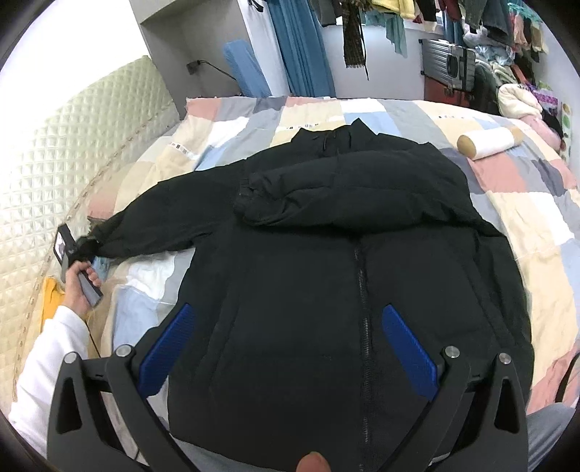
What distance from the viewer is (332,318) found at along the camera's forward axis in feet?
0.875

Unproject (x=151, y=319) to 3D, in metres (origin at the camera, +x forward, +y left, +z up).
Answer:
(0.358, 0.266, -0.159)

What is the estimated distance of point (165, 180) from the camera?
49.2 centimetres

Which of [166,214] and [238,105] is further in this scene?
[238,105]

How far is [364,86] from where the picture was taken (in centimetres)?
179.2

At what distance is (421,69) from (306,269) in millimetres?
2463

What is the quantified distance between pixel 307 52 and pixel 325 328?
86.32 inches

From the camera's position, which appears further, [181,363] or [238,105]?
[238,105]

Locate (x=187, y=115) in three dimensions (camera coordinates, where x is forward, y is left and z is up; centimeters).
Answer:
(77.9, 42.8, 52.8)

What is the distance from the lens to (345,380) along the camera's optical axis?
213 mm

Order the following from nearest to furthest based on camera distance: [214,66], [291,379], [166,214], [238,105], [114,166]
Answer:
[291,379] → [166,214] → [114,166] → [238,105] → [214,66]

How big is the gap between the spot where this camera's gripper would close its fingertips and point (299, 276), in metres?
0.190

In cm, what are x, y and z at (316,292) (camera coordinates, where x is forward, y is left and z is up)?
(29.7, -4.0, -7.3)

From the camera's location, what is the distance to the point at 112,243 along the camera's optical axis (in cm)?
48.2

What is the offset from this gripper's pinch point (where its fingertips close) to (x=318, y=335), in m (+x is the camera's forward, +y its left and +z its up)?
(0.128, -0.038, -0.083)

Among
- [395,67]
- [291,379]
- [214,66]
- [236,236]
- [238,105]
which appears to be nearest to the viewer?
[291,379]

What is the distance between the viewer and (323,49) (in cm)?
148.3

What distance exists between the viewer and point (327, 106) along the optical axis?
754 millimetres

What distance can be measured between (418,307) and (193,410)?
33.6 centimetres

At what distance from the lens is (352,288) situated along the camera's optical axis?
289 millimetres

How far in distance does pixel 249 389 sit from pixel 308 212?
265 mm

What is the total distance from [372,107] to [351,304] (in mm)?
748

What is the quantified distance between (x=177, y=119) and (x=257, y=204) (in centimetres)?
105.1

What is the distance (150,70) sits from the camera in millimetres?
740

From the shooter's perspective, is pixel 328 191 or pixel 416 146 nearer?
pixel 328 191

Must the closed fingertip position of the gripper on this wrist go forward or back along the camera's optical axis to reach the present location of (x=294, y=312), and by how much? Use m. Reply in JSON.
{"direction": "forward", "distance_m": 0.155}

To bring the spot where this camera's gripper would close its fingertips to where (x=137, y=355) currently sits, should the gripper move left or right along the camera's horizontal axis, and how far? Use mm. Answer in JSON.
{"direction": "left", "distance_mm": 58}
